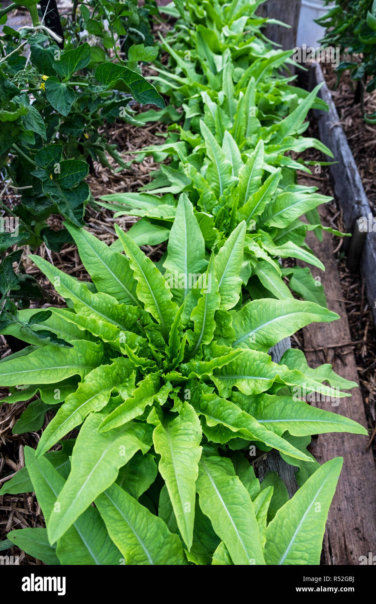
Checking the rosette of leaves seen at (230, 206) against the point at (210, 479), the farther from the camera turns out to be the rosette of leaves seen at (230, 206).
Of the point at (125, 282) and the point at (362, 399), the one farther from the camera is the point at (362, 399).
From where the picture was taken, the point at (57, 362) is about 0.730 metres away.
